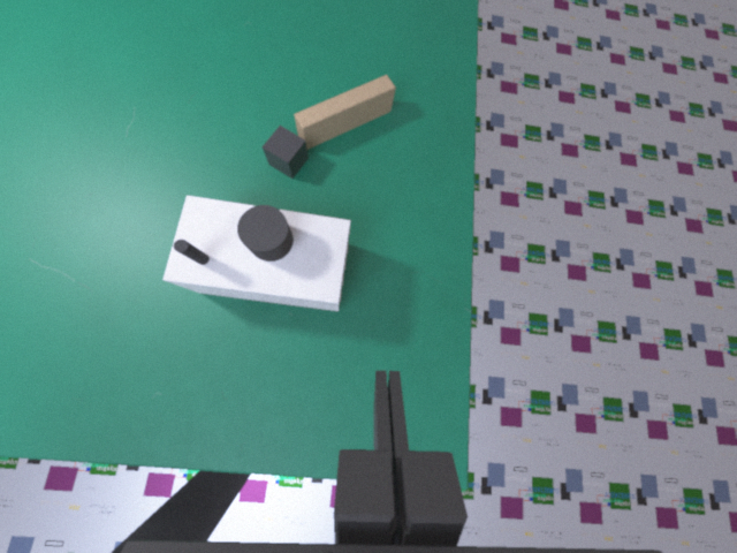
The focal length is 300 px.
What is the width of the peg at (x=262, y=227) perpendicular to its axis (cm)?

around 3.2 centimetres

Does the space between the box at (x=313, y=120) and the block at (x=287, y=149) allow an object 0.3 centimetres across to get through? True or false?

true

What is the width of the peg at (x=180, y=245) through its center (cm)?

around 0.9 centimetres

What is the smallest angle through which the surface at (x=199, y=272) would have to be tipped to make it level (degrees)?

around 0°

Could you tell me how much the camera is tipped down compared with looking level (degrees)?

around 76°

